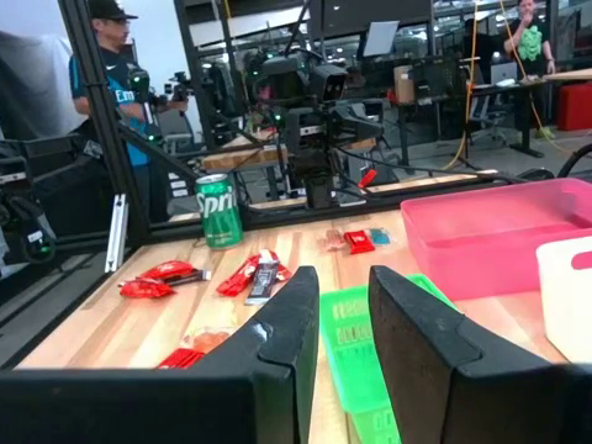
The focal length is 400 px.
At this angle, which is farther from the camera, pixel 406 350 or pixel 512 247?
pixel 512 247

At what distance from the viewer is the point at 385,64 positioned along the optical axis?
402.0 cm

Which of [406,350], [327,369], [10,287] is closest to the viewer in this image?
[406,350]

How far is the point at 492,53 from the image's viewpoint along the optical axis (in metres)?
3.94

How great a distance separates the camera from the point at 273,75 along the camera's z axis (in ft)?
2.04

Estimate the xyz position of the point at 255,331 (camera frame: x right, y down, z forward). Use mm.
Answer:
(-7, 19, 70)

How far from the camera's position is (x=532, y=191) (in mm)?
560

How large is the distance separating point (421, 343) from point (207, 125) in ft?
7.16

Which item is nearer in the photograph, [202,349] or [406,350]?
[406,350]

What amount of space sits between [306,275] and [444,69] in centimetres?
423.0

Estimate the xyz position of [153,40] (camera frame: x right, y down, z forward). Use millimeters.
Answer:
(-962, -1232, 2750)

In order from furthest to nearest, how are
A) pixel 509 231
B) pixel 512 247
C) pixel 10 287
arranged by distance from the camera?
pixel 10 287
pixel 509 231
pixel 512 247

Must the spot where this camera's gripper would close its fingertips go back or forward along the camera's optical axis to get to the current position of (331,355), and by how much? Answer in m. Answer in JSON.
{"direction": "forward", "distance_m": 0.190}

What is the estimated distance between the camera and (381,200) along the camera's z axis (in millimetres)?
757

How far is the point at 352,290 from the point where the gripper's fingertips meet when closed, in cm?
28.0

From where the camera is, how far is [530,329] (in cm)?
36.5

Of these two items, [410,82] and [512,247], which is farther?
[410,82]

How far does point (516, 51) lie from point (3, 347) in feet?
15.57

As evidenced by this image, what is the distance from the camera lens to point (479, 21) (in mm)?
3904

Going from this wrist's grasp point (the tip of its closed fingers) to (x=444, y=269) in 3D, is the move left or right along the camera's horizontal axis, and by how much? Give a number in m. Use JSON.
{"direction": "right", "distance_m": 0.142}

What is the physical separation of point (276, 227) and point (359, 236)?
7.57 inches

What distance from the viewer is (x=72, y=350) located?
1.549 feet

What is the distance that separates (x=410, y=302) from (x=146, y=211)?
779mm

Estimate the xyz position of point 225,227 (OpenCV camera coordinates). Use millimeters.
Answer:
(-119, 9, 689)

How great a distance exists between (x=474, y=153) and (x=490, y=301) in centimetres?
407.5

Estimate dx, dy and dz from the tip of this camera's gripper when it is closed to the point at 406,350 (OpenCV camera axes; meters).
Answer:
(0.006, 0.007, -0.031)

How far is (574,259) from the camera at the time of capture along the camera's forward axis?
351mm
